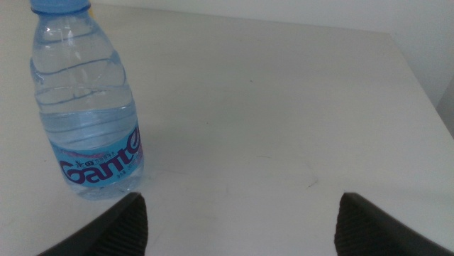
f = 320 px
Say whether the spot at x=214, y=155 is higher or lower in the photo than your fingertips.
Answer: higher
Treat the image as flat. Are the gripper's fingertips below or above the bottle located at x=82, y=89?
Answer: below
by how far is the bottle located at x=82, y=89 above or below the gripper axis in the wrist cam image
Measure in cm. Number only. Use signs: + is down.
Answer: -2.3
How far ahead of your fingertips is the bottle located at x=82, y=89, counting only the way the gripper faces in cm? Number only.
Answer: 9.8
